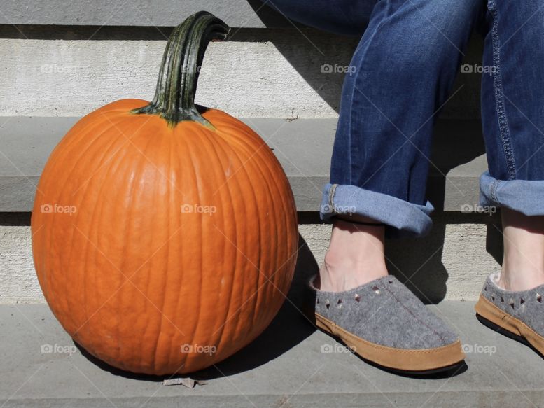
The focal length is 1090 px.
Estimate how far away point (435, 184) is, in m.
1.73
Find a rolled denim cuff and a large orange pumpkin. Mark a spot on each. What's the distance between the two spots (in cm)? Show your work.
Rolled denim cuff: pixel (377, 210), depth: about 158.4 cm
Large orange pumpkin: pixel (166, 224), depth: about 143.5 cm
Difference across the image: about 28.6 cm
Depth difference = 158.4 - 143.5 = 14.9 cm
Distance = sqrt(difference across the image^2 + depth difference^2) = sqrt(28.6^2 + 14.9^2) = 32.2 cm
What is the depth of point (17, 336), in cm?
164.7
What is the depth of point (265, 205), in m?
1.51
